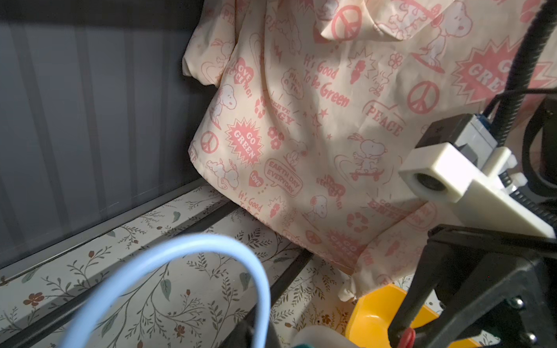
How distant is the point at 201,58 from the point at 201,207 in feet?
0.83

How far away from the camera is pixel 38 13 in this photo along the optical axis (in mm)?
245

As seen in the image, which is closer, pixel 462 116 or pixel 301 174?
pixel 462 116

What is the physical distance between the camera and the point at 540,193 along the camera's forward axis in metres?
0.20

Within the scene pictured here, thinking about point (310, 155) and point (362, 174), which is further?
point (310, 155)

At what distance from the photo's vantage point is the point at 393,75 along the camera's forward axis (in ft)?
1.05

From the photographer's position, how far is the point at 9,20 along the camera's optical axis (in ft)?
0.76

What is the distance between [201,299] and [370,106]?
331 millimetres

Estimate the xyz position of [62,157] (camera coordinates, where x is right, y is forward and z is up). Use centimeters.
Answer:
(-28.9, 32.6, 2.1)

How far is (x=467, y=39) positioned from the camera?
0.909 feet

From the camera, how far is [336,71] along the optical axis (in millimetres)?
343

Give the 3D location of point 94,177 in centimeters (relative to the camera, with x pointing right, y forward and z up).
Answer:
(-28.4, 37.9, -0.5)

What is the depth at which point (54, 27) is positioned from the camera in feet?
0.85

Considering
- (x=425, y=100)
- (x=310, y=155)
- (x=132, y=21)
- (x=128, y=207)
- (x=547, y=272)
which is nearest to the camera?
(x=547, y=272)

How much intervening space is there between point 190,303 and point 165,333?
47mm

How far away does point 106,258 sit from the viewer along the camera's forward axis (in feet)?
1.18

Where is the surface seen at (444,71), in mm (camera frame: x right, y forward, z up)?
(166, 290, 96)

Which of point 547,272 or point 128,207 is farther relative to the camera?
point 128,207

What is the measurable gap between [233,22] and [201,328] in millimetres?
393

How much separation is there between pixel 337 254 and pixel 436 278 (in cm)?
23.0

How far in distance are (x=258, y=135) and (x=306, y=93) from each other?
0.10 metres

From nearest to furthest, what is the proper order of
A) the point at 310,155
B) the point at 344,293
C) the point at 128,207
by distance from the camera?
the point at 344,293 → the point at 310,155 → the point at 128,207

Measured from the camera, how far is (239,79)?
378 mm
